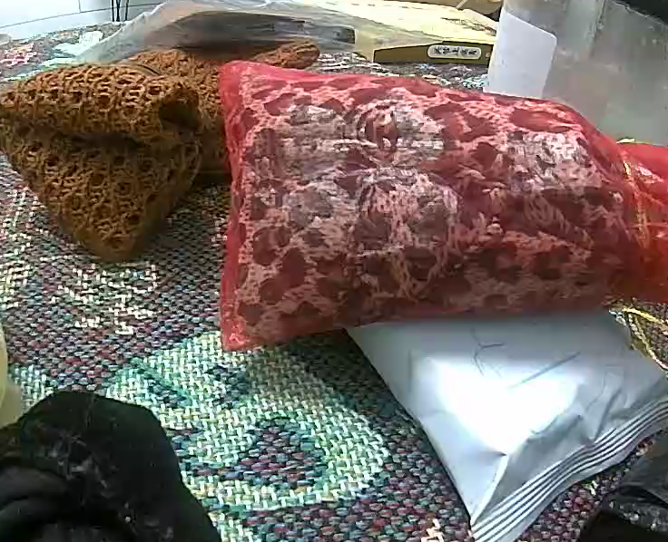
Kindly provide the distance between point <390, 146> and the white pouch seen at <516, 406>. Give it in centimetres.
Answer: Approx. 6.3 centimetres.
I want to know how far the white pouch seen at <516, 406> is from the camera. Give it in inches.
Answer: Approx. 4.7 inches.
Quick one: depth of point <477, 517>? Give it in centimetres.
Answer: Approx. 10.9 centimetres.
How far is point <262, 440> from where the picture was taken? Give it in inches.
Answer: Approx. 5.0 inches.
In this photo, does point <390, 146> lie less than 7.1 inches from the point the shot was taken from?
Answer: Yep.
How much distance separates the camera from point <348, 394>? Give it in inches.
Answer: Approx. 5.6 inches.
